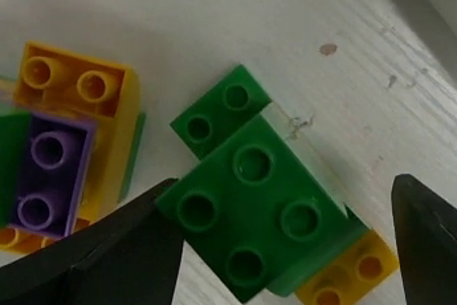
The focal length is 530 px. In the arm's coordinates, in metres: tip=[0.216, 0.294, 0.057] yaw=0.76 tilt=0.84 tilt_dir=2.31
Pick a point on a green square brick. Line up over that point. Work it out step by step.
Green square brick: at (253, 212)
Where the gripper would land: (289, 188)
Offset right in the picture ~ -0.007 m
Offset up in the picture ~ 0.000 m
Picture right, in the arm's axes = (cos(yaw), sin(yaw)) = (cos(0.76), sin(0.76)) = (0.725, 0.689)
Picture up, in the arm's axes = (-sin(yaw), cos(yaw)) = (-0.689, 0.725)
Move = offset right * picture right + offset up * picture up = -0.007 * (0.725, 0.689) + 0.000 * (-0.689, 0.725) = (-0.005, -0.005) m
Goal = tip + move = (0.216, 0.294) + (-0.005, -0.005) = (0.211, 0.289) m
Distance to move = sqrt((-0.005)**2 + (-0.005)**2) = 0.007 m
Already lined up (within 0.02 m)? 0.007 < 0.02, so yes
